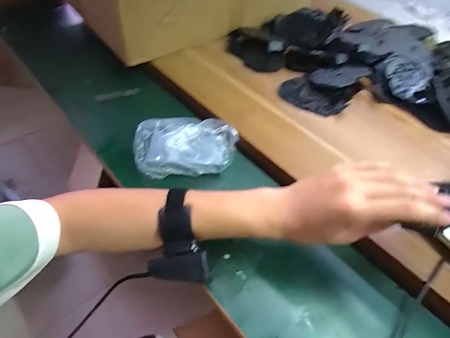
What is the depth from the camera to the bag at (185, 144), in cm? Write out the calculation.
Opposite edges: (132, 145), (239, 139)
Real size across the line of sight ≈ 15.1 cm
Size in the image = √((239 − 132)² + (145 − 139)²) = 107 px
Focal length ≈ 310 px
Depth = focal length × real size ÷ size in the image = 310 × 15.1 ÷ 107 = 43.7 cm
